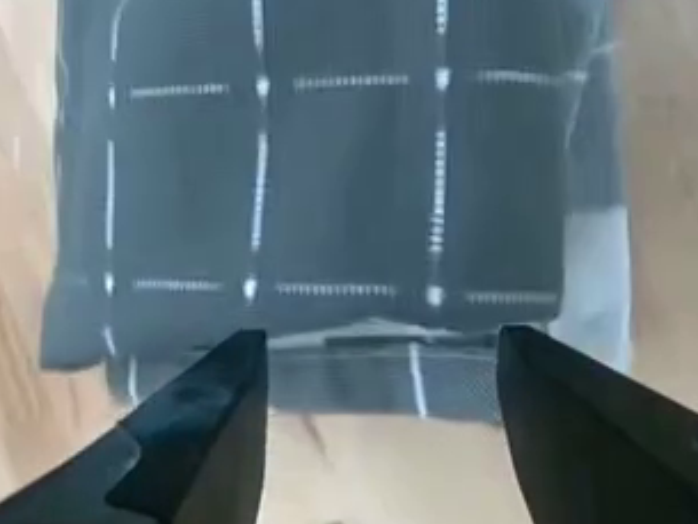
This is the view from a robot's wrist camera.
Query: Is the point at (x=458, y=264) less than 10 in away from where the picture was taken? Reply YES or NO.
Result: YES
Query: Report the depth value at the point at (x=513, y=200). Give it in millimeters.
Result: 125
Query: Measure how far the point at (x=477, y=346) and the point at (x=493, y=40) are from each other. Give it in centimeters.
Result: 5.3
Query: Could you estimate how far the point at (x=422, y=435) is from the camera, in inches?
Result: 7.4
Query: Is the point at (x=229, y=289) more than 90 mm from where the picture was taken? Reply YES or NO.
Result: YES
